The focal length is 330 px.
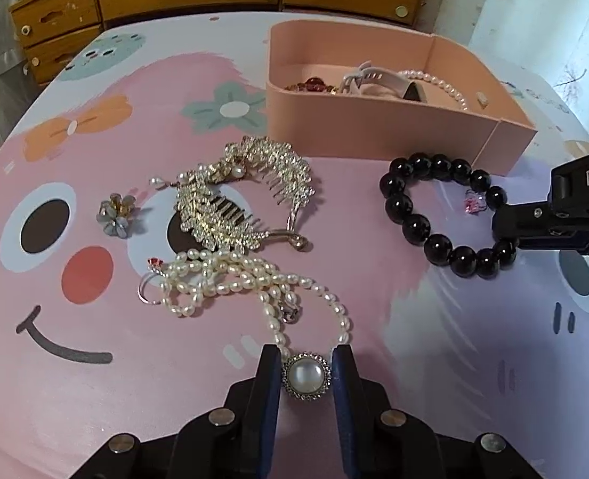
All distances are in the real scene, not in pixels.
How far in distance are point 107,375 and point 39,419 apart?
4.9 cm

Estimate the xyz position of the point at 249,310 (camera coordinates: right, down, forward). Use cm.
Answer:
(-2.0, 3.1, 14.3)

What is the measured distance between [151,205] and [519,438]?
234 mm

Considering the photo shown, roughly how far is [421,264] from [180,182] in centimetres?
14.0

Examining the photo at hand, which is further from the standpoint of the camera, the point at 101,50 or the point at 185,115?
the point at 101,50

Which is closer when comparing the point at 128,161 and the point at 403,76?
the point at 128,161

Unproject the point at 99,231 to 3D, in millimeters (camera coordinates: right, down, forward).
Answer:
(-110, -7, 162)

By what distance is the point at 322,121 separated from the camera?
17.4 cm

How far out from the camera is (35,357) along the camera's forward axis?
0.121m

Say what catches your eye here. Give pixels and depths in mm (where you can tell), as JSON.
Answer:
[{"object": "flower brooch", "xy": [119, 216], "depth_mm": 156}, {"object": "pearl necklace", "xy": [239, 280]}, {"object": "rhinestone hair comb", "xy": [244, 194], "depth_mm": 179}, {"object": "black bead bracelet", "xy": [415, 226]}, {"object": "pink box", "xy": [383, 125], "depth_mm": 176}]

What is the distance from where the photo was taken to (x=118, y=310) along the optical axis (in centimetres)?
13.9

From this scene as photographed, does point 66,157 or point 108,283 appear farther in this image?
point 66,157

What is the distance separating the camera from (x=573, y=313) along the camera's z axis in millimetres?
149

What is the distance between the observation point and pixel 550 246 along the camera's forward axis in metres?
0.144

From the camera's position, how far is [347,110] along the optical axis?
16.8 cm

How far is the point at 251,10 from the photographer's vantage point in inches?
26.60

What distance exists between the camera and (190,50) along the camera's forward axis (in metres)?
0.280

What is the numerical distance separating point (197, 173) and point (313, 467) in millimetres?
157
